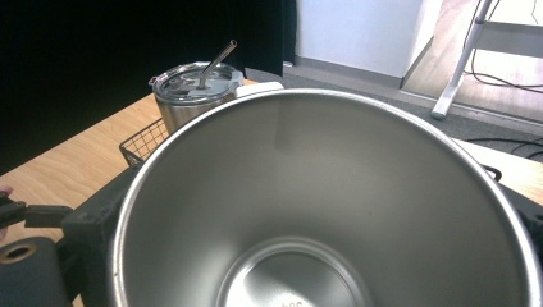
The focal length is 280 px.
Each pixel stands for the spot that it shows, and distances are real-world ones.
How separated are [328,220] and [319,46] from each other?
2.02 metres

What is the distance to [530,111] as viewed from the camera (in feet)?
4.99

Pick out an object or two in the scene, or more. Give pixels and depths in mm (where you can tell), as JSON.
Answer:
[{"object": "steel tumbler", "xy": [186, 96], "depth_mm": 255}, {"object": "open steel cup", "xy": [333, 192]}]

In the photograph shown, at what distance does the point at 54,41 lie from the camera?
87.9 centimetres

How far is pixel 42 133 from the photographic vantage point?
0.93 meters

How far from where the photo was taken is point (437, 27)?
2.52 m

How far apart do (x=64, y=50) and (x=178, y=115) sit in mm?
937

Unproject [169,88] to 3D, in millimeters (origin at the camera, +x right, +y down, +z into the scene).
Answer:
(-97, -61, 265)

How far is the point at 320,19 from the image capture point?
181.6cm

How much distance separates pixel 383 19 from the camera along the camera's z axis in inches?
63.43

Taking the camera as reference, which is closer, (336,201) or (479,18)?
(336,201)

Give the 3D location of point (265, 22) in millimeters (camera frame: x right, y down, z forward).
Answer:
(-28, -685, 1452)

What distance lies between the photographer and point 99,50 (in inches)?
39.26

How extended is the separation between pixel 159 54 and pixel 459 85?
1765mm

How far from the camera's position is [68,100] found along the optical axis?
37.94 inches

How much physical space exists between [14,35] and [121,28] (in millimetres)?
321

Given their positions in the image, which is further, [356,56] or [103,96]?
[356,56]

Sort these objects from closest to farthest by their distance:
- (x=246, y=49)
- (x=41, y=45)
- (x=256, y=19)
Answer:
(x=41, y=45), (x=256, y=19), (x=246, y=49)
